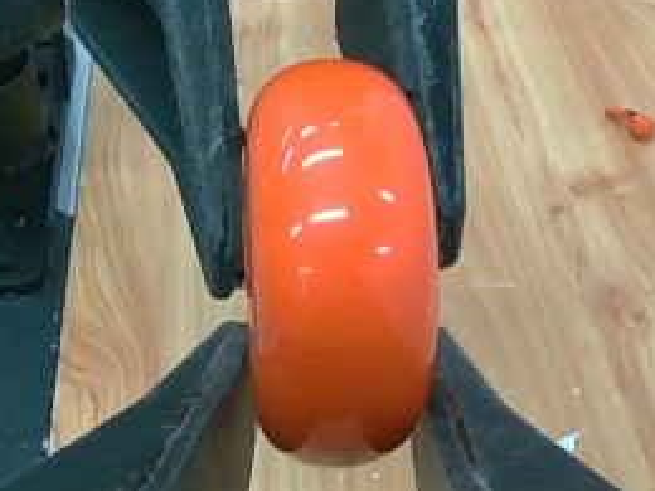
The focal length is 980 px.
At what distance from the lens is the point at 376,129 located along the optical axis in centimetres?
10.7

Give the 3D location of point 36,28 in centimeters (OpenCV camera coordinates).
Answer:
(-13.5, -10.1, 45.8)

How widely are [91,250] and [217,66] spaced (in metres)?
0.399

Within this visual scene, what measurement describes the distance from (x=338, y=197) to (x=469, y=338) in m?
0.377

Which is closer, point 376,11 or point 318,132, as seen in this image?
point 318,132

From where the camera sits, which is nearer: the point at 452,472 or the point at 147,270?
the point at 452,472

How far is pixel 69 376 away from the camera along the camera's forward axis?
45.5 cm

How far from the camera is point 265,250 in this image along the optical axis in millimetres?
104

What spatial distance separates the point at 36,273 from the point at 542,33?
0.353 m

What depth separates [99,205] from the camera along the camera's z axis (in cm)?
52.8

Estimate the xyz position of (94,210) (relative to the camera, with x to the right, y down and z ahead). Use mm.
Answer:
(-123, -19, 525)

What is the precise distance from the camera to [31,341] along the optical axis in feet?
1.531

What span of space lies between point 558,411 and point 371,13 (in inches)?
13.16

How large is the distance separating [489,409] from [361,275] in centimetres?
2.3

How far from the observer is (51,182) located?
524mm

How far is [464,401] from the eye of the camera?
11.2cm

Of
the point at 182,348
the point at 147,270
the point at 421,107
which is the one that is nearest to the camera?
the point at 421,107

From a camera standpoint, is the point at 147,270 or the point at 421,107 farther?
the point at 147,270

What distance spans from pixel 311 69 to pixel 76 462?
0.169ft

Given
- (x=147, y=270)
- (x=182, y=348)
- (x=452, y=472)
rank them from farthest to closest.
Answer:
(x=147, y=270) → (x=182, y=348) → (x=452, y=472)

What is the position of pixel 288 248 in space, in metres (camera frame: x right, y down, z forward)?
(-0.004, 0.000, 0.102)

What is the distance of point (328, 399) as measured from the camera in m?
0.103

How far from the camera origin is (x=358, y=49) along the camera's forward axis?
15.6 centimetres
